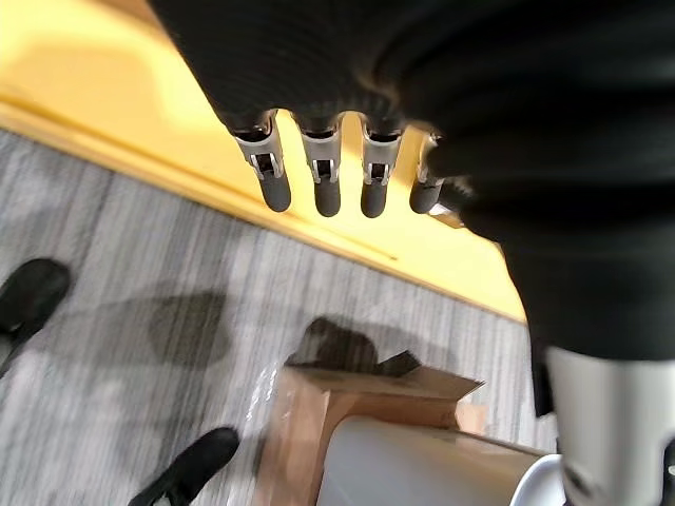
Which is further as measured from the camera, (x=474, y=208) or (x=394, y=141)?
(x=394, y=141)

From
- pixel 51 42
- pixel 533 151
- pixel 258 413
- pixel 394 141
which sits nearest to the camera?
pixel 533 151

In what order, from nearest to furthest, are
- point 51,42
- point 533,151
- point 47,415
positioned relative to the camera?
point 533,151, point 51,42, point 47,415

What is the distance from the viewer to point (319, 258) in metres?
0.652

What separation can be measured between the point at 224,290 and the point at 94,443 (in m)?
0.280

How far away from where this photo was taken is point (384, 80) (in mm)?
67

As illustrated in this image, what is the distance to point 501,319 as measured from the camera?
1009 mm

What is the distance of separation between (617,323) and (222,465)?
64.0 cm

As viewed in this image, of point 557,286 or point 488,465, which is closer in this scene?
point 557,286

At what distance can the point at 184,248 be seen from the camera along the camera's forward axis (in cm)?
52.7

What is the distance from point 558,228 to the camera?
2.14 inches

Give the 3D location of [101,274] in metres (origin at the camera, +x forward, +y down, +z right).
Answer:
(0.477, 0.019, -0.364)

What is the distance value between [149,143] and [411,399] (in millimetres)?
506

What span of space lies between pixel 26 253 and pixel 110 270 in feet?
0.319

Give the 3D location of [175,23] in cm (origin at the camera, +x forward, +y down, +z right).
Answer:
(6.2, -4.6, -3.3)

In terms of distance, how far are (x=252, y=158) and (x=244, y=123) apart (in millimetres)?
33

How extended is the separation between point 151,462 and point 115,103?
50.3 cm

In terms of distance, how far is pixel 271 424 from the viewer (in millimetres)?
587

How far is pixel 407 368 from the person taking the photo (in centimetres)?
76.5

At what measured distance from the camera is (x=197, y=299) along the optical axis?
0.533 metres

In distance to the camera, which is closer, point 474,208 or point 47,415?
point 474,208

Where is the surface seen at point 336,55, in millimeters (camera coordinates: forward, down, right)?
(65, -41, -2)

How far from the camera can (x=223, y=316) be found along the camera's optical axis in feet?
1.810
